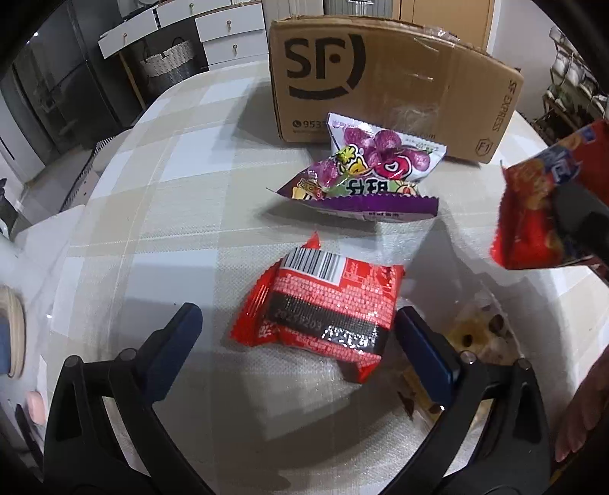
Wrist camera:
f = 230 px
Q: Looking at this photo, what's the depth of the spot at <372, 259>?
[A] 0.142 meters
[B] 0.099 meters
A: A
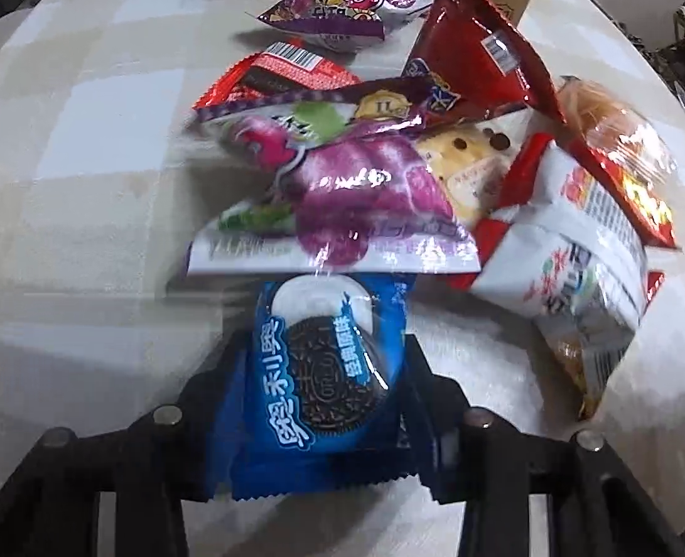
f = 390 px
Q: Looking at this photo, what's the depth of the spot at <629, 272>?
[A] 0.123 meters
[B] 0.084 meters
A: A
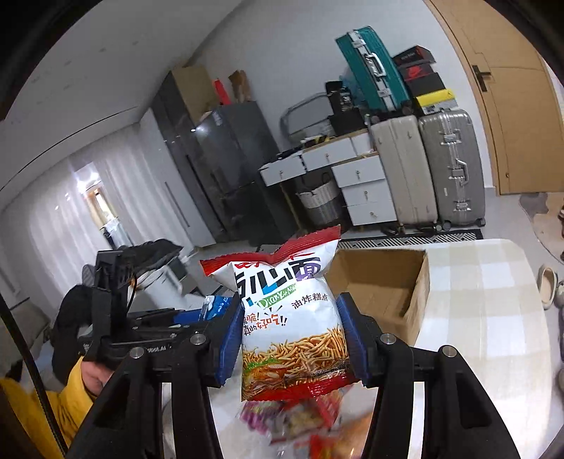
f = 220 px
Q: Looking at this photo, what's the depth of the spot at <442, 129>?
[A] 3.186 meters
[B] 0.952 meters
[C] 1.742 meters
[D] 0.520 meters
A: B
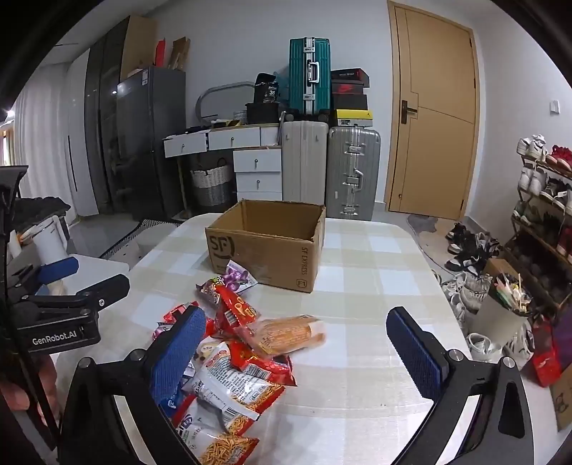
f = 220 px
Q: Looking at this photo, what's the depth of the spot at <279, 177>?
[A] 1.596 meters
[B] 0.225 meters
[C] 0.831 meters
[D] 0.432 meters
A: A
